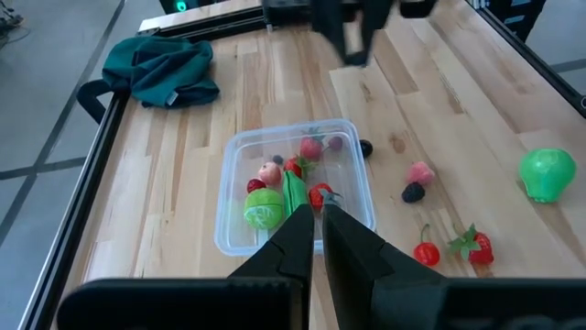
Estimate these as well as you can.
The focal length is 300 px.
If a conveyor moved the red toy strawberry seen at (471, 244) sideways until it reached the gripper, would it carry the red toy strawberry seen at (471, 244) left or right in the camera image? Left.
Would pushing the red toy strawberry seen at (471, 244) to the right, as seen from the camera, move it toward the pink fruit seen at (269, 172)? No.
